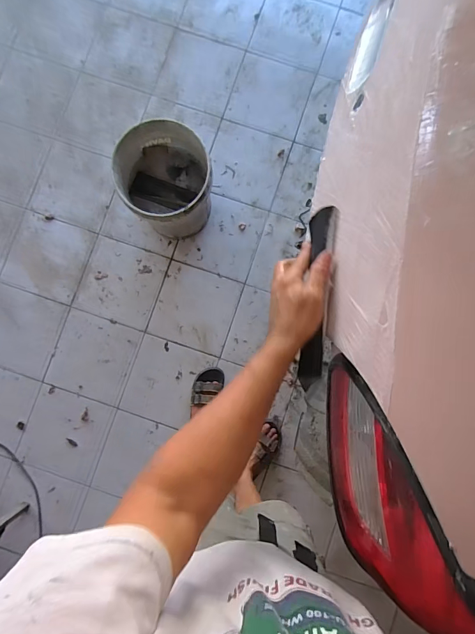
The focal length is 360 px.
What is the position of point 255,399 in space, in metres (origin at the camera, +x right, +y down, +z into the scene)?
(0.022, 0.098, 0.427)

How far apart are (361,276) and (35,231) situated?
137.3 centimetres

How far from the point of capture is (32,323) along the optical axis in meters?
1.361

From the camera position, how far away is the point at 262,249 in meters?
1.398

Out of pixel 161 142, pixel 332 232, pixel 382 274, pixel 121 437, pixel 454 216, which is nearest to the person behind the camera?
pixel 454 216

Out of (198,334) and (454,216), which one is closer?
(454,216)

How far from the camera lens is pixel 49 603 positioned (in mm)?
219

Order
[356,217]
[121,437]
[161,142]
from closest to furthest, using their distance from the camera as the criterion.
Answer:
[356,217] → [161,142] → [121,437]

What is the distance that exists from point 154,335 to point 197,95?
97.5 centimetres

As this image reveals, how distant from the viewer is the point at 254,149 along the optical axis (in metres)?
1.420

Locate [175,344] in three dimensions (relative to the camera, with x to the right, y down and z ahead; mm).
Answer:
(-237, 106, 1367)

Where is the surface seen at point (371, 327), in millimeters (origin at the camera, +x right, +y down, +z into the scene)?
(146, 12, 393)

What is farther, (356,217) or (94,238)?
(94,238)

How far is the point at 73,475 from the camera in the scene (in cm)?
133.3

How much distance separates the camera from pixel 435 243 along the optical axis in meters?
0.340

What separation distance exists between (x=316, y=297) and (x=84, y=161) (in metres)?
1.341

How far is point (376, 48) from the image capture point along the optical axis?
523 mm

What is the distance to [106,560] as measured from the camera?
26.0 cm

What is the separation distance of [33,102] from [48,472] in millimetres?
1441

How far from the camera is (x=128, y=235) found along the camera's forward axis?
1.400 metres

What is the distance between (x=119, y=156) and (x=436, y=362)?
3.558ft

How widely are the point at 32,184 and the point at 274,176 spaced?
954 millimetres

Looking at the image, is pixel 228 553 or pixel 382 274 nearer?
pixel 382 274
